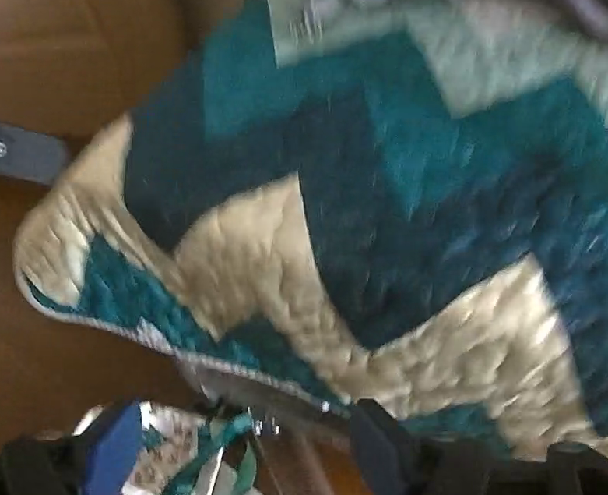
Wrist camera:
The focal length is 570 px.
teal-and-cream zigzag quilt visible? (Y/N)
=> Y
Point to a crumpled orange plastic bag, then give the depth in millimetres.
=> no crumpled orange plastic bag in view
